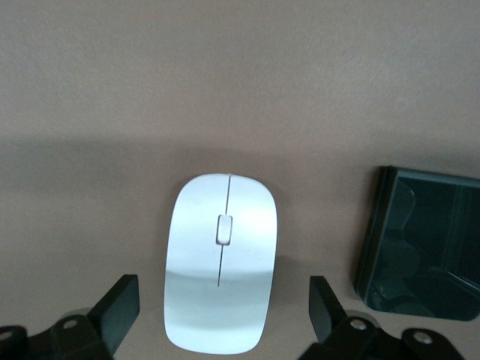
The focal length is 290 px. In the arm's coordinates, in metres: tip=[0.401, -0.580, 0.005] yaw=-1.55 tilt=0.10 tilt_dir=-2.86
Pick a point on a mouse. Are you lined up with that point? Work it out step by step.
Mouse: at (221, 271)
Going straight down, the gripper lands at: (224, 293)
Error right in the picture ≈ -0.001 m
Error up in the picture ≈ 0.018 m
Picture right, in the arm's axes = (cos(yaw), sin(yaw)) = (cos(-1.55), sin(-1.55)) = (0.021, -1.000)
Picture up, in the arm's axes = (-sin(yaw), cos(yaw)) = (1.000, 0.021)
Move = error right * picture right + error up * picture up = -0.001 * (0.021, -1.000) + 0.018 * (1.000, 0.021) = (0.018, 0.001) m
Target = tip + move = (0.401, -0.580) + (0.018, 0.001) = (0.419, -0.579) m
Length of the move = sqrt(0.018^2 + 0.001^2) = 0.018 m
Lined up (within 0.02 m)? 0.018 < 0.02, so yes
